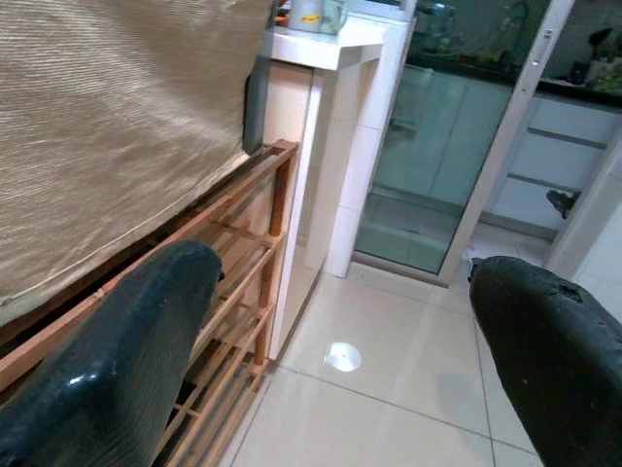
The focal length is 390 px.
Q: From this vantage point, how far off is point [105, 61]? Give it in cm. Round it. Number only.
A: 24
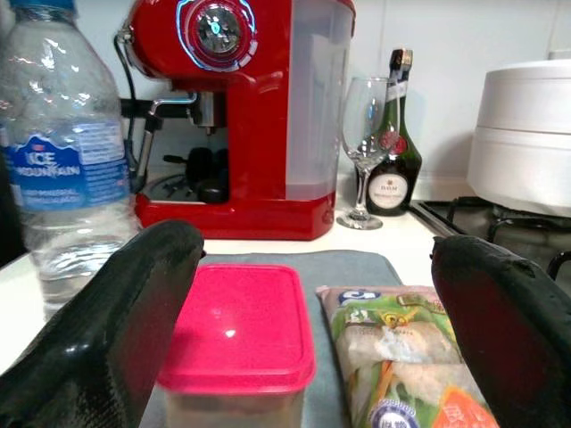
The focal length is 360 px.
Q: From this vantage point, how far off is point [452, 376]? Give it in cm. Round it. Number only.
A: 19
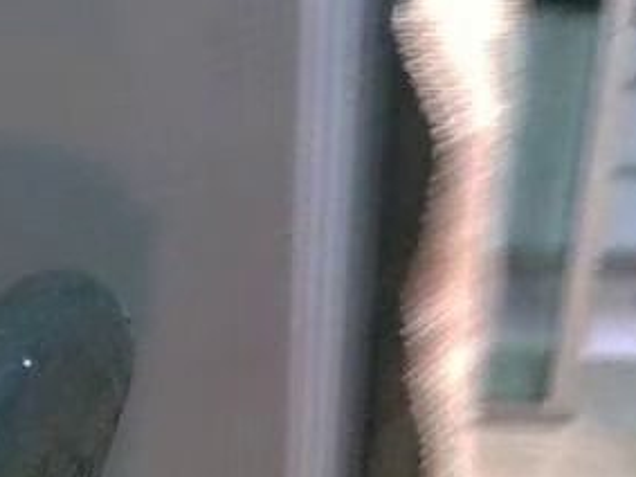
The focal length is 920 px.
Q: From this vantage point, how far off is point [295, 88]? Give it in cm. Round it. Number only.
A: 22
